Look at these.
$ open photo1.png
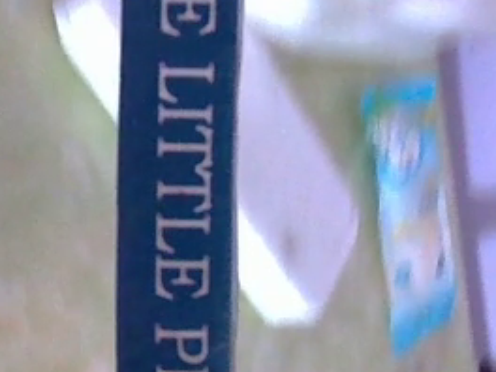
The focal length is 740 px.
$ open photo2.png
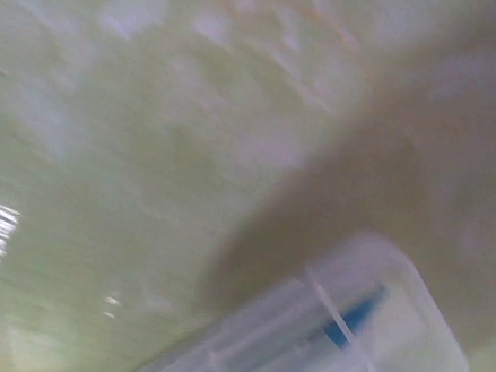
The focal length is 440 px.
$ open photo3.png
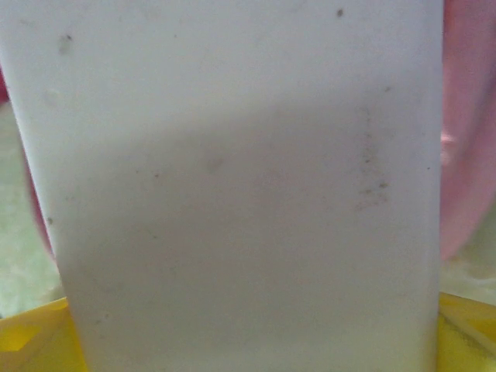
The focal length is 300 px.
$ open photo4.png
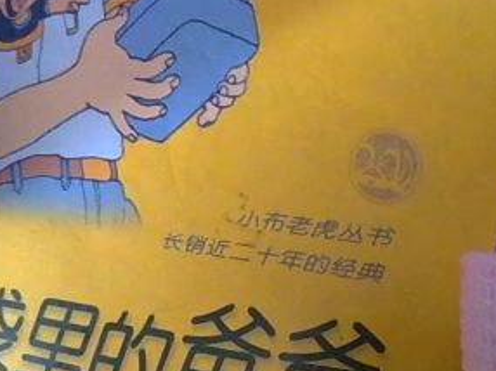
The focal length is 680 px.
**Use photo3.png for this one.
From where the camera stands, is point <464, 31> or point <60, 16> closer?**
point <60, 16>

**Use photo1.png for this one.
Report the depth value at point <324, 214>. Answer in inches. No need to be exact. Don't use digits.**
sixteen inches

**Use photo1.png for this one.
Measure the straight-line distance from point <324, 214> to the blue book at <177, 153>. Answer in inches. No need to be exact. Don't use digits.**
fourteen inches

